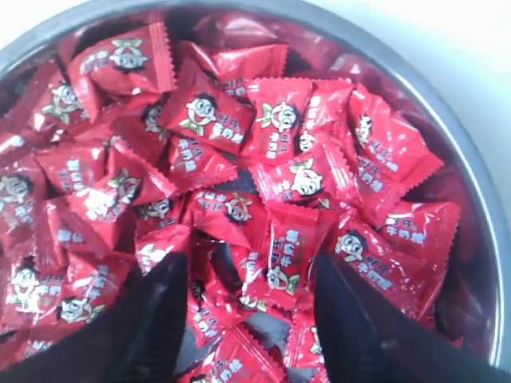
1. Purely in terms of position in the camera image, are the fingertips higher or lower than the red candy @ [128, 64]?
In the camera image, the fingertips appear lower than the red candy @ [128, 64].
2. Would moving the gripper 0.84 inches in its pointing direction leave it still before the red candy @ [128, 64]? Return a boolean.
true
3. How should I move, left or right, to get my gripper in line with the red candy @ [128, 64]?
Left, judging by the image.
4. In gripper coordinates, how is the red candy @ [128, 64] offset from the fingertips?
It's 1.8 inches left, 2.3 inches up and 1.9 inches forward.
